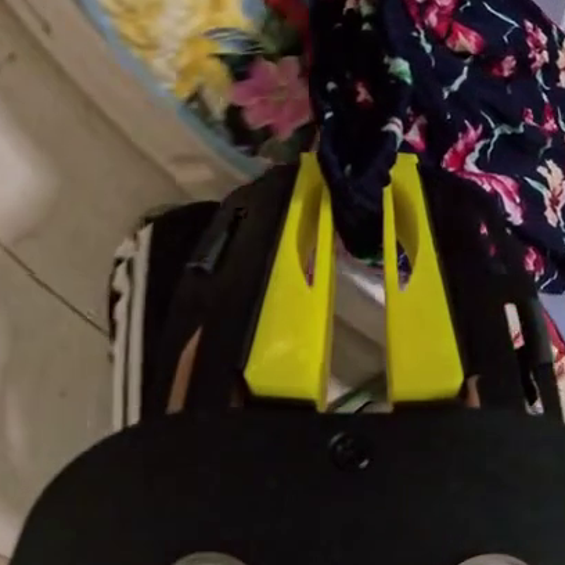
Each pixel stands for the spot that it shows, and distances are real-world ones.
- point <216, 35> / point <270, 78> distance: 0.044m
- point <140, 18>-point <460, 459> closer to camera: point <460, 459>
- camera depth of point <265, 17>: 0.209m
